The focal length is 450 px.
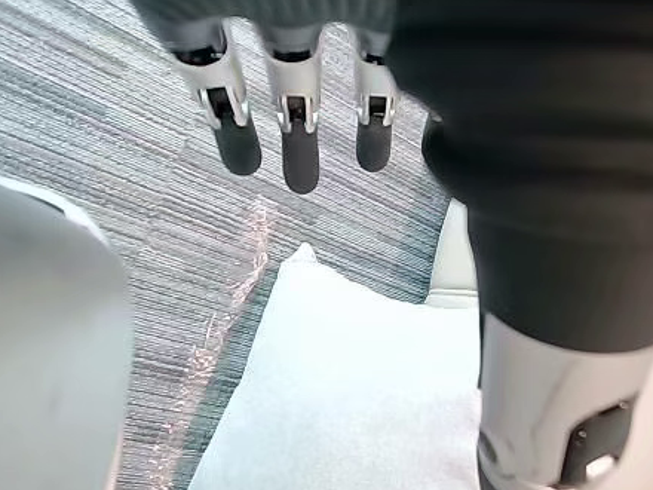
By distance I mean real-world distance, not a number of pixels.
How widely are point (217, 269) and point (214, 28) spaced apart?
0.514 meters

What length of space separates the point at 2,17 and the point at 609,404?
0.691 meters

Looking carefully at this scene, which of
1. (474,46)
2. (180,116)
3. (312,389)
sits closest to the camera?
(474,46)

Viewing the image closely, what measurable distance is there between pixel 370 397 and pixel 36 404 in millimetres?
385

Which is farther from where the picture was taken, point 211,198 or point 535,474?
point 211,198

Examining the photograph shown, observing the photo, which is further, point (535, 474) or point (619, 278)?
point (535, 474)

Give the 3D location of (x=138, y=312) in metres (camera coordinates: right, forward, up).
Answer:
(-0.229, 0.566, -0.083)

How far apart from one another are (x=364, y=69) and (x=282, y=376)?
17.37 inches

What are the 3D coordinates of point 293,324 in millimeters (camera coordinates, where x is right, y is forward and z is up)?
(-42, 565, -100)

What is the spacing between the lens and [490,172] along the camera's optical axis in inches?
2.41

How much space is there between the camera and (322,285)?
594mm

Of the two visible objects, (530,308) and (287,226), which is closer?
(530,308)

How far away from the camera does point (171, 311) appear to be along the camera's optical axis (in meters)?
0.581

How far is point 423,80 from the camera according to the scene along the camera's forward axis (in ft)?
0.207

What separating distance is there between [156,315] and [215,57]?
0.499 m

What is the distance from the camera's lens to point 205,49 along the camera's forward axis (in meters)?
0.124

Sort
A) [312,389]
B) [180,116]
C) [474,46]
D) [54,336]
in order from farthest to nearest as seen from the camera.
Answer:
[180,116], [312,389], [54,336], [474,46]

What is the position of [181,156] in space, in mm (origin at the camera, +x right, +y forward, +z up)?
(-190, 608, 116)

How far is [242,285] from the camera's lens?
0.620m

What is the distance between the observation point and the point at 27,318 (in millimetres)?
79

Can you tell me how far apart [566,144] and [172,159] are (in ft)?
1.982

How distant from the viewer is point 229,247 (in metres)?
0.619

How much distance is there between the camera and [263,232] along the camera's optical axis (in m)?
0.640
